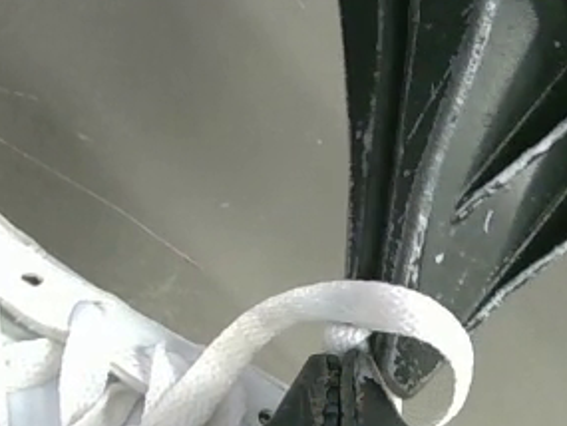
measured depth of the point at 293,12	31.5 centimetres
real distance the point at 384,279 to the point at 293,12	20.0 centimetres
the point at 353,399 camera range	11.5 centimetres
